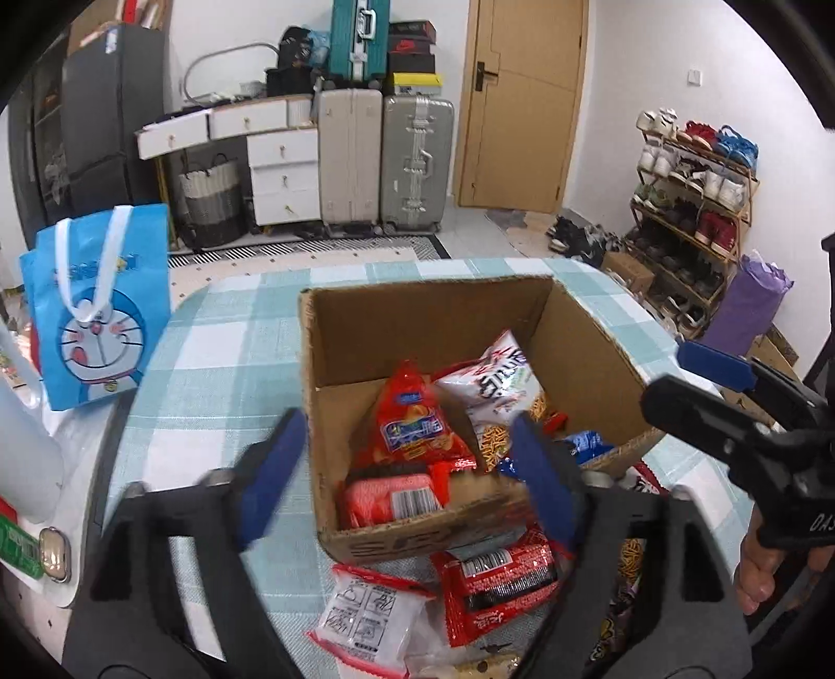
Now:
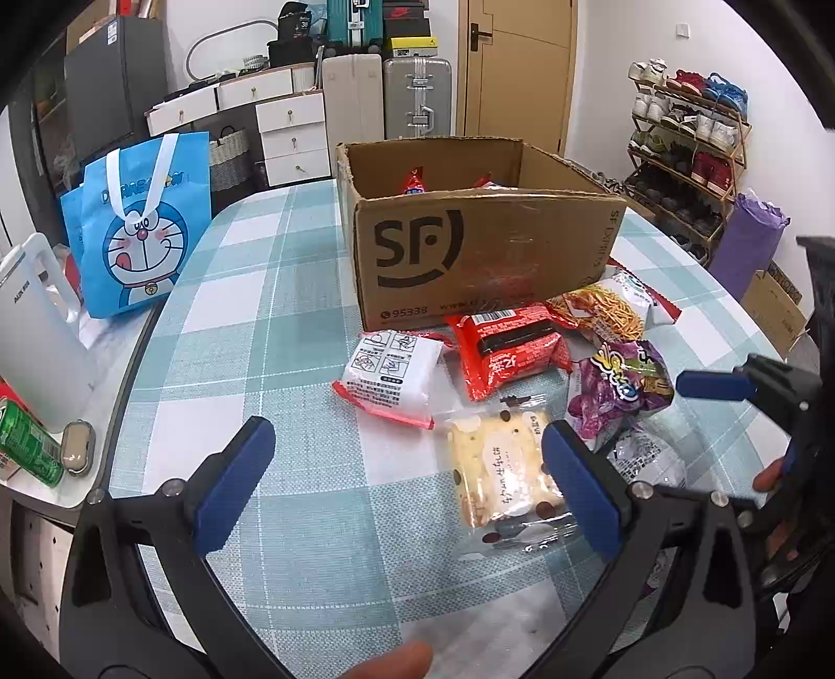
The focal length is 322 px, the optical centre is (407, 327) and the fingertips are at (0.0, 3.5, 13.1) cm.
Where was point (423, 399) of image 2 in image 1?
[399, 668]
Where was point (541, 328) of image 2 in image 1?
[537, 579]
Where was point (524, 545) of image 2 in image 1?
out of view
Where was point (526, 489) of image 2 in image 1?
out of view
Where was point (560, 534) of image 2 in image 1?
out of view
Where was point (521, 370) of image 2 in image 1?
[507, 620]
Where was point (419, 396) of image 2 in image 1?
[395, 663]
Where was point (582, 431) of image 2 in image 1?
out of view
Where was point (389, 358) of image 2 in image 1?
[364, 622]
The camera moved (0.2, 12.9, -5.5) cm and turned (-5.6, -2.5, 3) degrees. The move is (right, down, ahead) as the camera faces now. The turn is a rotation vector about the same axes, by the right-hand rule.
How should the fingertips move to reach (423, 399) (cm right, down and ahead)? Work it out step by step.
Match in image 1: (399, 668)
Lens distortion: too large to triangulate
Depth ≈ 16.5 cm
Right of the camera = (x - centre x) · depth / focal length = (423 - 407) · 16.5 / 322 = 0.8 cm
Down from the camera = (y - centre y) · depth / focal length = (399 - 327) · 16.5 / 322 = 3.7 cm
Offset = (right, down, depth) - fingertips = (0.8, 3.7, 16.5) - (0.0, 3.5, 13.1) = (0.8, 0.2, 3.4) cm
Between the fingers? no
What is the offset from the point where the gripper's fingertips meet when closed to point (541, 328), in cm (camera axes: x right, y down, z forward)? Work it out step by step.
Match in image 1: (537, 579)
Lens distortion: too large to triangulate
Depth ≈ 19.5 cm
Right of the camera ≈ 8.6 cm
Down from the camera ≈ 0.1 cm
Offset = (right, down, depth) - fingertips = (8.6, 0.1, 19.5) - (0.0, 3.5, 13.1) = (8.6, -3.4, 6.4) cm
Between the fingers? no
